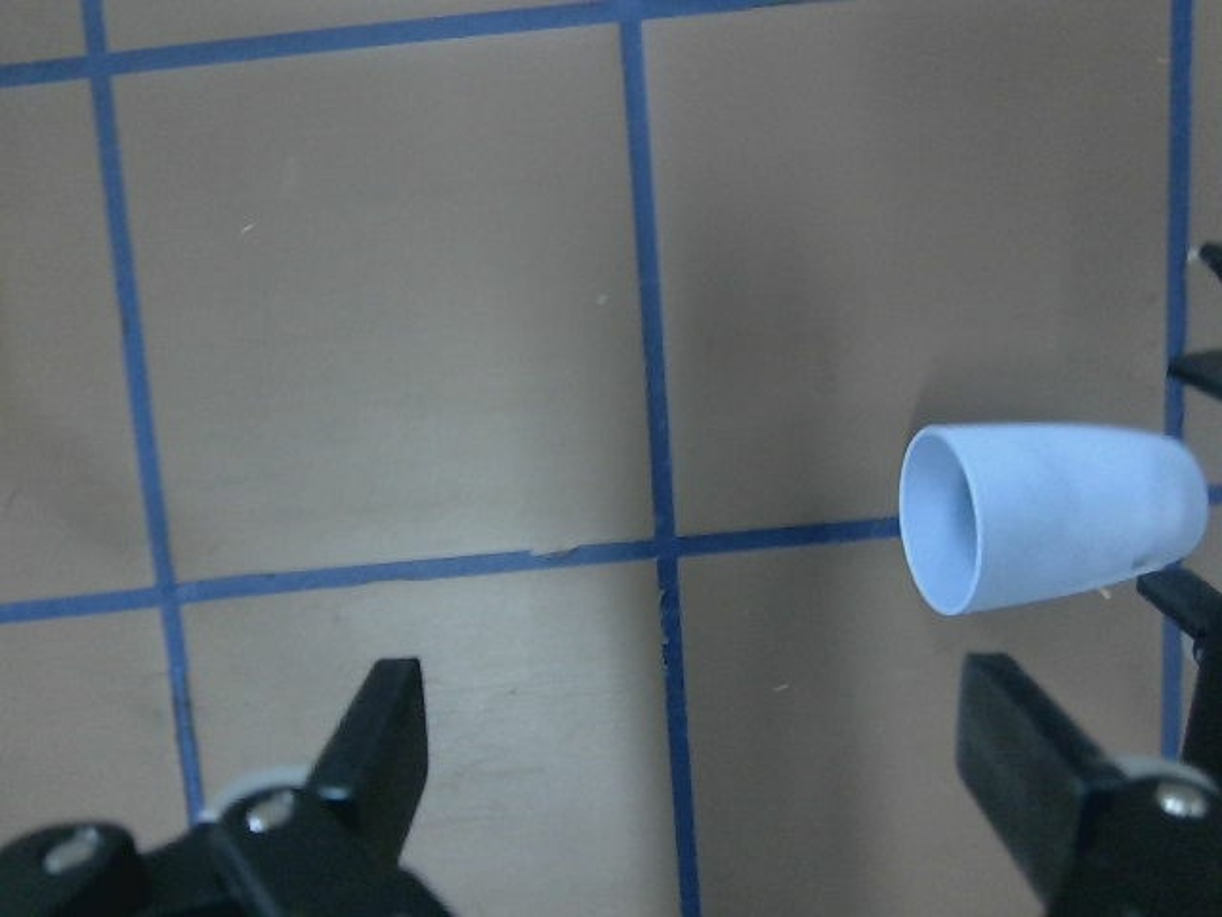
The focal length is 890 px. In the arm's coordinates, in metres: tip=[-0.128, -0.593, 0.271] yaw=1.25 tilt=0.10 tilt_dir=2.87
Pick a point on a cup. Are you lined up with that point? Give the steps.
Cup: at (1016, 511)
Going straight down, the gripper lands at: (667, 477)
Error right in the picture ≈ 0.135 m
Error up in the picture ≈ -0.007 m
Picture right, in the arm's axes = (cos(yaw), sin(yaw)) = (cos(1.25), sin(1.25)) = (0.315, 0.949)
Picture up, in the arm's axes = (-sin(yaw), cos(yaw)) = (-0.949, 0.315)
Move = error right · picture right + error up · picture up = 0.135 · (0.315, 0.949) + (-0.007) · (-0.949, 0.315) = (0.049, 0.126) m
Goal = tip + move = (-0.128, -0.593) + (0.049, 0.126) = (-0.079, -0.467) m
Length of the move = √(0.049² + 0.126²) = 0.135 m
Lined up (within 0.02 m)? 0.135 ≥ 0.02, so no
